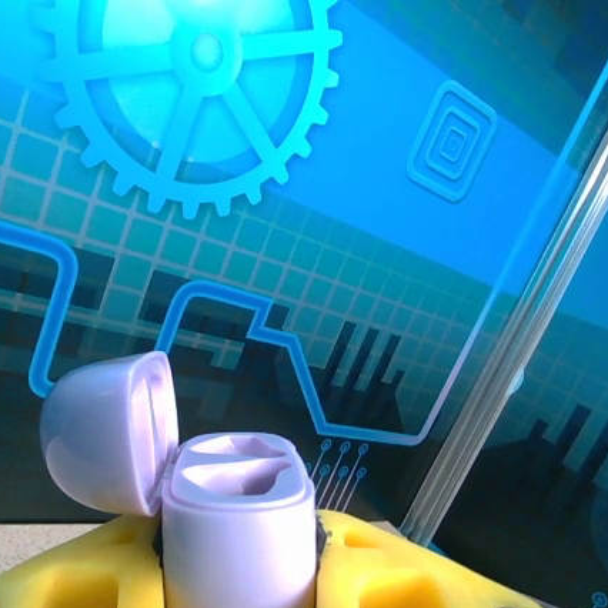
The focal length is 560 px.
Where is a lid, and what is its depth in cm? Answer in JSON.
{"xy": [109, 414], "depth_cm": 6.8}
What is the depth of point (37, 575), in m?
0.07
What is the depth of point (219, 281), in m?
0.58
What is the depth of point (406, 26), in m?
0.57
